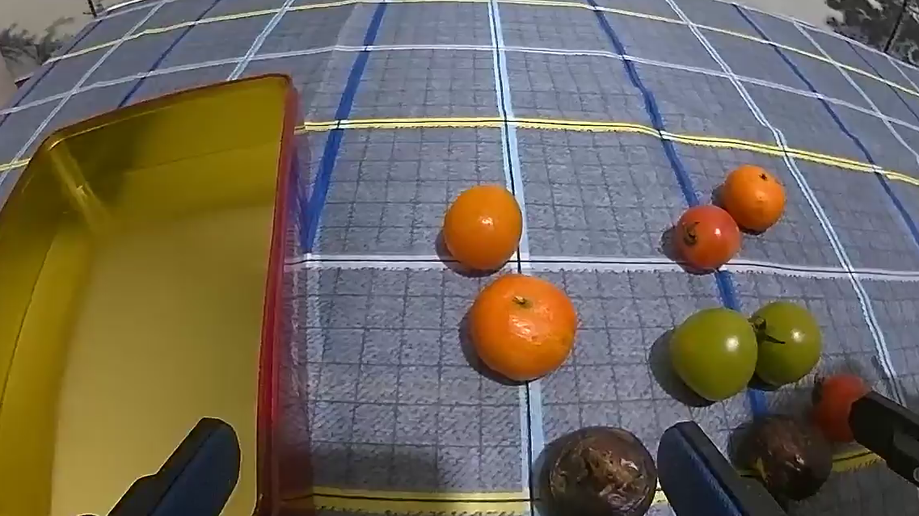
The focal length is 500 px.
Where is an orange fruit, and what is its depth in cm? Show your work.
Pixel: (523, 319)
Edge pixels: (468, 313), (573, 342)
Size in pixels = √((573 − 468)² + (342 − 313)²) = 109 px
True size ≈ 4.0 cm
Depth = focal length × true size / size in pixels = 500 × 4.0 / 109 = 18.3 cm
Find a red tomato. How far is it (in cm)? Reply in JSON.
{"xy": [707, 236], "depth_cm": 20.9}
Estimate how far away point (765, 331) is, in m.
0.174
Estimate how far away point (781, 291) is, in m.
0.217
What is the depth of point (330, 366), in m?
0.198
